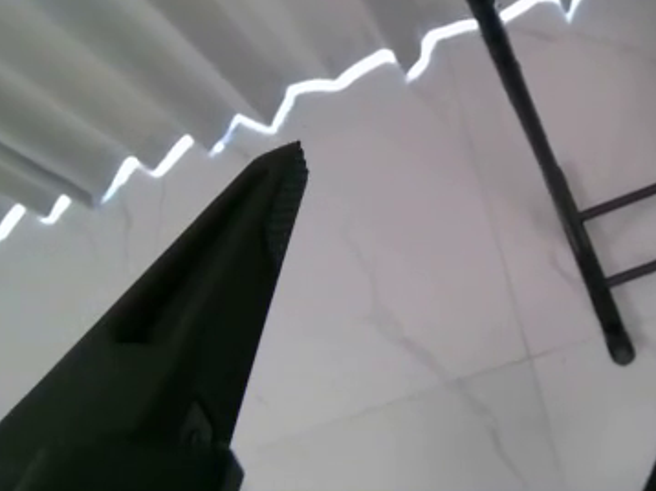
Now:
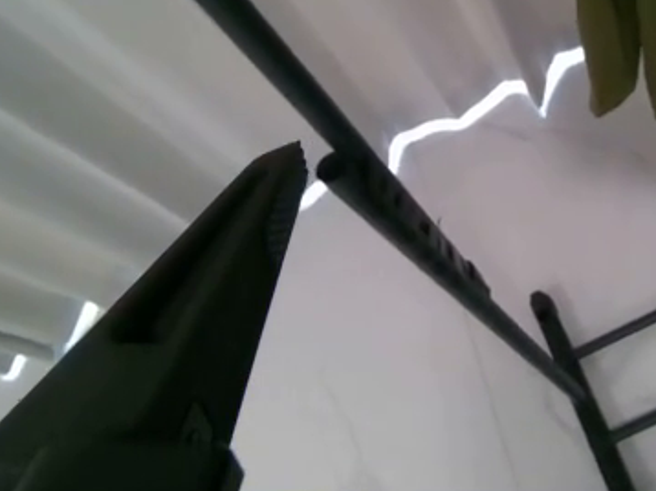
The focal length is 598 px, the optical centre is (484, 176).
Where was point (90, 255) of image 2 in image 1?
[139, 107]
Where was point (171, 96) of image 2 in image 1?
out of view
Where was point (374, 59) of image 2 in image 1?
out of view
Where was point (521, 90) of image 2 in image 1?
out of view
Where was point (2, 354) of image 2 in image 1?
[48, 193]
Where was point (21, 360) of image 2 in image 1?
[64, 201]
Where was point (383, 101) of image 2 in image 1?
out of view
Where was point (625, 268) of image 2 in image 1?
[632, 151]
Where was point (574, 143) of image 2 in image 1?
[595, 46]
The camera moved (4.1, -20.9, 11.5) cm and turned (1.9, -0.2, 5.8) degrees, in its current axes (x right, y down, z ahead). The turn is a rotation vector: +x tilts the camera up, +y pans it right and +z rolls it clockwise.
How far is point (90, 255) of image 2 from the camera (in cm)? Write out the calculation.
Same point in image 1: (139, 107)
Lens distortion: small
Without the rotation = (139, 107) rotated by (-1.9, 0.2, -5.8) degrees = (138, 162)
Parallax in y = 162 - 255 = -93 px
Pixels from centre = 162 - 176 = -14 px
Depth = (focal length * move down - pixels from centre * move ahead) / parallax = (598 * (-20.9) - (-14) * 11.5) / (-93) = (-12498.2 - (-161)) / (-93) = -12337.2 / (-93) = 132.7 cm
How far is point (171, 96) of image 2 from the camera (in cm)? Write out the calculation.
Same point in image 1: out of view, so can't triangulate
Depth by eye: about 112.6 cm
